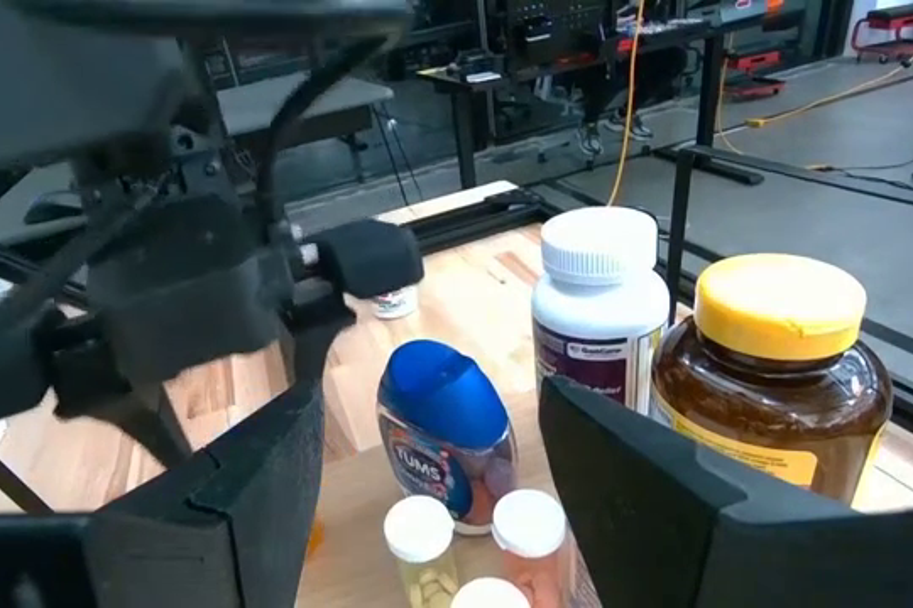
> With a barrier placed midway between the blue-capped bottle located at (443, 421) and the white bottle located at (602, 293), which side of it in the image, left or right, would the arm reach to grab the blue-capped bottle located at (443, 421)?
left
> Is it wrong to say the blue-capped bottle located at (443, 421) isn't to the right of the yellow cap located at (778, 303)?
no
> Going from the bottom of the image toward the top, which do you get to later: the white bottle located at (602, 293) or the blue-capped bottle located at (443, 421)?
the white bottle
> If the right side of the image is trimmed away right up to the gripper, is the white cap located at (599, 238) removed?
yes
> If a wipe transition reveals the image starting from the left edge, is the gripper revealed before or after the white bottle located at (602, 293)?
before
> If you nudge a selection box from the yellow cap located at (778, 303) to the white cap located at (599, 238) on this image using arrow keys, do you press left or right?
left
